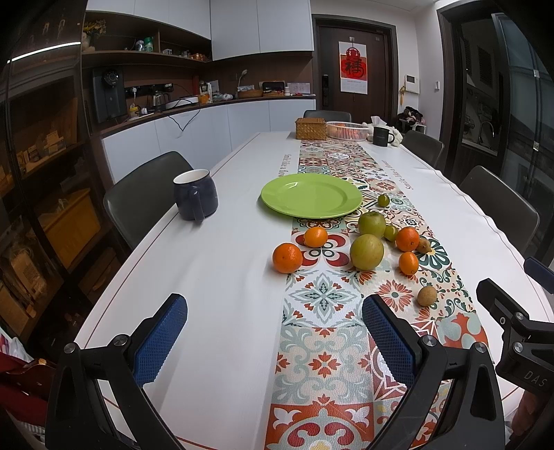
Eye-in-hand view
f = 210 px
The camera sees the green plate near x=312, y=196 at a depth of 18 inches.
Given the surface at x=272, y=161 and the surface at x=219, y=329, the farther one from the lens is the surface at x=272, y=161.
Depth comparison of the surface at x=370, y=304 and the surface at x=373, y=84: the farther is the surface at x=373, y=84.
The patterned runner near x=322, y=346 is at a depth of 8 inches.
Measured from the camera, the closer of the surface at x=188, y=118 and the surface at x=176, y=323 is the surface at x=176, y=323.
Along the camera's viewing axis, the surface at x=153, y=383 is 6 inches out.
